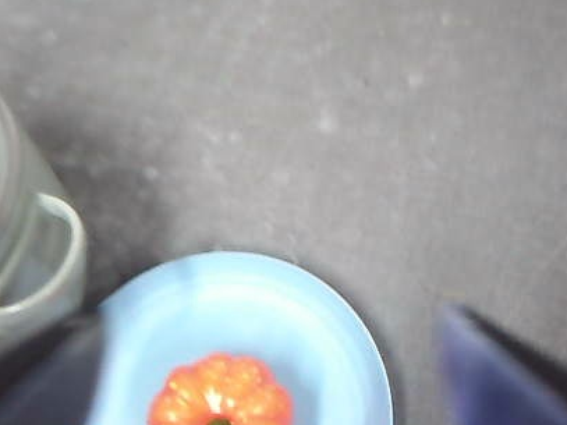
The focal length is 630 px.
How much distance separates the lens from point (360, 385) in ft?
1.25

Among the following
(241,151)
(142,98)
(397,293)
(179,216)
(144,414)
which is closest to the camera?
(144,414)

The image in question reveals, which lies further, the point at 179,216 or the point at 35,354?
the point at 179,216

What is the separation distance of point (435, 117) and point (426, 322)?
0.18 m

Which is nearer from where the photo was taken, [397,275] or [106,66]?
[397,275]

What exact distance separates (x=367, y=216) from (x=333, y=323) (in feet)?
0.30

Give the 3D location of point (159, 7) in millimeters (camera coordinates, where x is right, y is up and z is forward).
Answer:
(-118, 196, 593)

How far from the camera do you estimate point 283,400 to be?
334 millimetres

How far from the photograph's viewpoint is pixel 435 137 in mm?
492

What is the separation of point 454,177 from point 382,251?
8.6cm

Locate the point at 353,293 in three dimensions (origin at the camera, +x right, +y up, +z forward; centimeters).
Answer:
(4.7, -5.4, 42.3)

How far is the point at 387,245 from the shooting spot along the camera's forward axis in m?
0.44

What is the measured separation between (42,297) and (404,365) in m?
0.22

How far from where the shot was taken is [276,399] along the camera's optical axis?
0.33 meters

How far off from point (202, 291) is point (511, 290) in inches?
8.03

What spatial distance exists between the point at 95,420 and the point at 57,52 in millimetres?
339

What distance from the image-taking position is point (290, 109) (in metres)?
0.52

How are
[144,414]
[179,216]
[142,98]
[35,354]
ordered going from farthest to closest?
[142,98] → [179,216] → [144,414] → [35,354]

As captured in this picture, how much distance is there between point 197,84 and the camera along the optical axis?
1.756ft

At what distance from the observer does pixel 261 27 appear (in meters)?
0.57

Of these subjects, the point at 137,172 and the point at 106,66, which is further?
the point at 106,66

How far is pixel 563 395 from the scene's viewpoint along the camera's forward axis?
0.09m

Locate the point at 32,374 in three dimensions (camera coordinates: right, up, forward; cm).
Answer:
(-3.7, -2.4, 9.4)
